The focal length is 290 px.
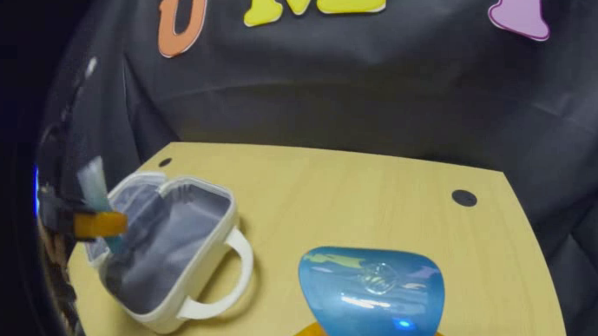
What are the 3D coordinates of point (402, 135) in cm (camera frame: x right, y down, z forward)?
(24.4, -9.5, 65.3)

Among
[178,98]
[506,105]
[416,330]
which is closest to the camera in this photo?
[416,330]

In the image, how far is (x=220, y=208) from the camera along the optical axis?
0.472 m

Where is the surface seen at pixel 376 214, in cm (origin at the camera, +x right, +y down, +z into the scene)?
(13.5, 9.2, 47.8)

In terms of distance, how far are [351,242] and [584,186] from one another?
771 millimetres

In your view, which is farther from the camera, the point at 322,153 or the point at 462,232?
the point at 322,153

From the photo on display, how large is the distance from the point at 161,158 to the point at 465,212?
2.664ft

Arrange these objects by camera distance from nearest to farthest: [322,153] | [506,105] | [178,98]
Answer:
[506,105], [322,153], [178,98]

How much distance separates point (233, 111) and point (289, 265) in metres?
0.551

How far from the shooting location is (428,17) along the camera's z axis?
46.3cm

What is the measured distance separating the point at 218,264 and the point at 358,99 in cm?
49.2

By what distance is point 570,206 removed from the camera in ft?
1.894

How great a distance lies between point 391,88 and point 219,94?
466 mm

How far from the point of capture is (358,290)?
7.8cm

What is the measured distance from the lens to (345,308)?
7.5 cm

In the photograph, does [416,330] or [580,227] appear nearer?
[416,330]

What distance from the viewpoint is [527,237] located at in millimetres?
381

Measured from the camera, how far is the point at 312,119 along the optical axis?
2.344 feet

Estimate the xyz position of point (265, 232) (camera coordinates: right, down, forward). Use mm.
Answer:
(-59, 118, 463)

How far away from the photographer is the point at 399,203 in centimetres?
50.3

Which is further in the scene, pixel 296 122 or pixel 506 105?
pixel 296 122

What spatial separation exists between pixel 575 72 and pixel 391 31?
0.465 meters

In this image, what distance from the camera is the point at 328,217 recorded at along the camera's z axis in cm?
48.4
